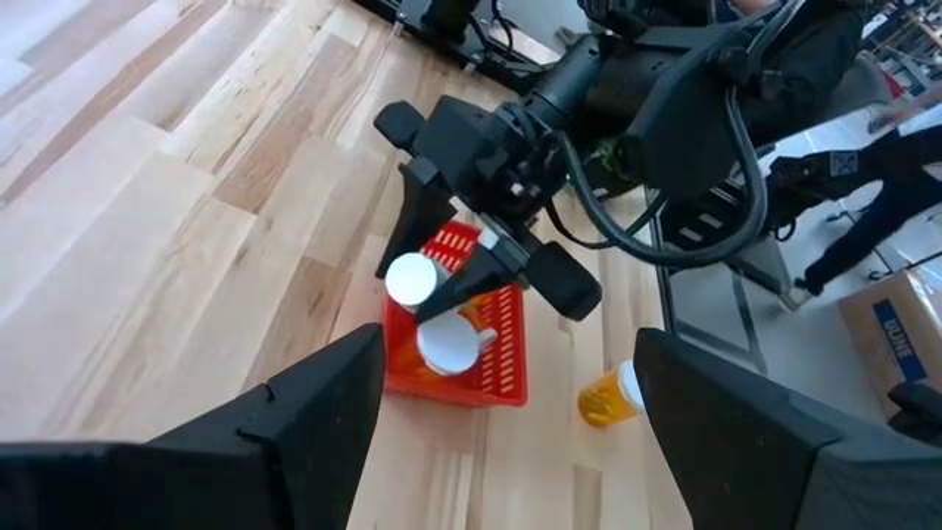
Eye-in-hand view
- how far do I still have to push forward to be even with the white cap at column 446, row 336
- About 19.7 centimetres, forward only.
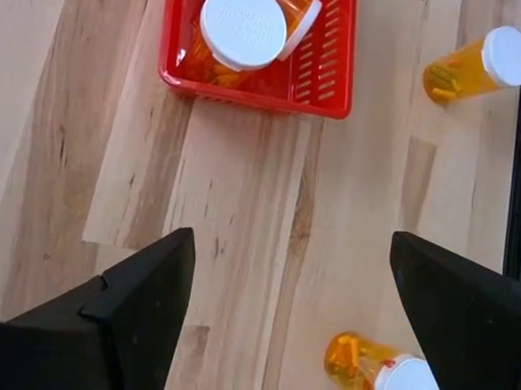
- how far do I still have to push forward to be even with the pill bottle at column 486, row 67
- About 18.9 centimetres, forward only.
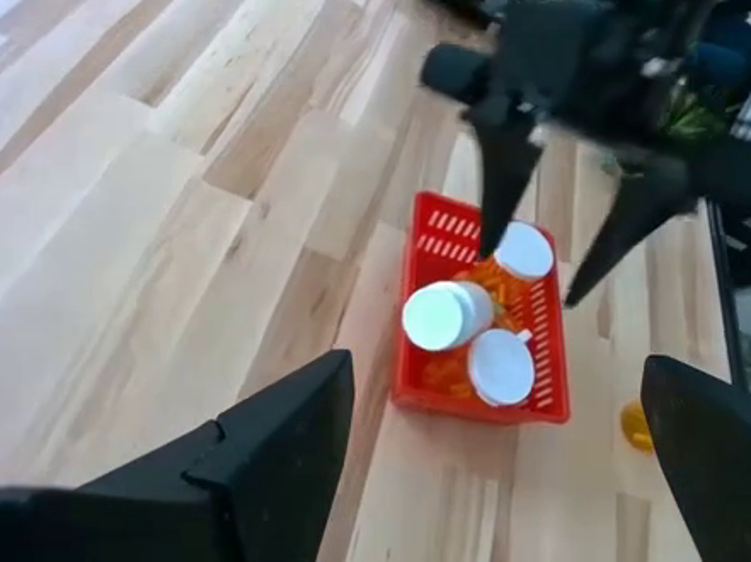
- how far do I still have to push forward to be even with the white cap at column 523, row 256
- About 26.9 centimetres, forward only.
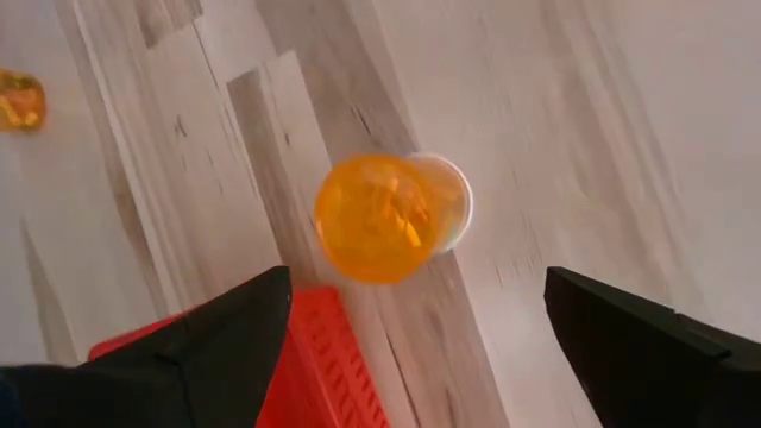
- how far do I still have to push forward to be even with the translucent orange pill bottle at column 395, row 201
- About 0.9 centimetres, forward only.
